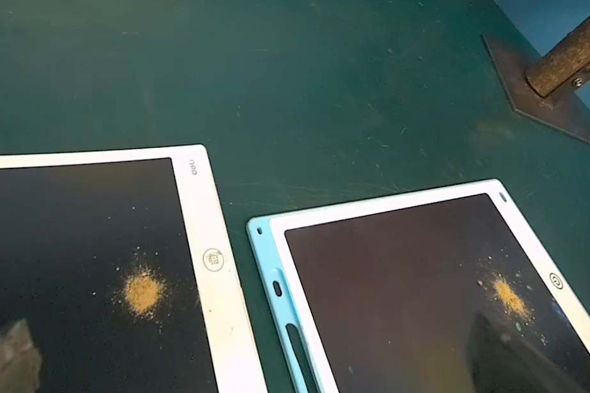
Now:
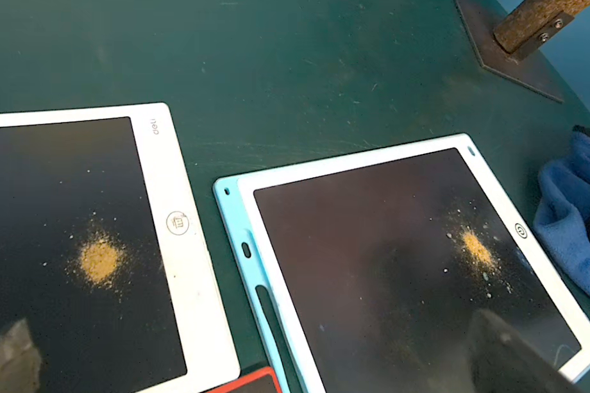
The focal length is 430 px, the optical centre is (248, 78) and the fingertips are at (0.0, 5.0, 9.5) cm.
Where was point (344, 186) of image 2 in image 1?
[373, 229]
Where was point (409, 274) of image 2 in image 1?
[439, 321]
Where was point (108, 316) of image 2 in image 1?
[149, 346]
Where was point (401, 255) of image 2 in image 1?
[431, 302]
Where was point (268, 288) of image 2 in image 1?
[297, 327]
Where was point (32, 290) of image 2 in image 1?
[81, 318]
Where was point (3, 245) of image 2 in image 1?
[58, 275]
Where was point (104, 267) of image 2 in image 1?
[146, 298]
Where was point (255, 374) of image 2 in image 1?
out of view
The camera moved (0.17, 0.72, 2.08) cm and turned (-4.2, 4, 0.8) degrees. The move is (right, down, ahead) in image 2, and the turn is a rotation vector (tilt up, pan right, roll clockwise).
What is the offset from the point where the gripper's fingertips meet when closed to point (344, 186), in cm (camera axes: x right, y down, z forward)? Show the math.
Match in image 1: (373, 229)
Lens distortion: small
Without the rotation = (373, 229) rotated by (4.2, -4, -0.8) degrees = (340, 191)
Parallax in y = 191 − 186 = 5 px, too small to triangulate
Depth ≈ 31.2 cm
Right of the camera ≈ 7.0 cm
Down from the camera ≈ 7.2 cm
Offset = (right, down, depth) − fingertips = (7.0, 7.2, 31.2) − (0.0, 5.0, 9.5) = (7.0, 2.2, 21.7) cm
Between the fingers? no
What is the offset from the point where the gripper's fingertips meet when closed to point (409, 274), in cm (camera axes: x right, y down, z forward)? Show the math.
Match in image 1: (439, 321)
Lens distortion: small
Without the rotation = (439, 321) rotated by (4.2, -4, -0.8) degrees = (401, 273)
Parallax in x = 401 − 409 = -8 px, too small to triangulate
Depth ≈ 29.3 cm
Right of the camera ≈ 11.0 cm
Down from the camera ≈ 12.4 cm
Offset = (right, down, depth) − fingertips = (11.0, 12.4, 29.3) − (0.0, 5.0, 9.5) = (11.0, 7.4, 19.8) cm
Between the fingers? no
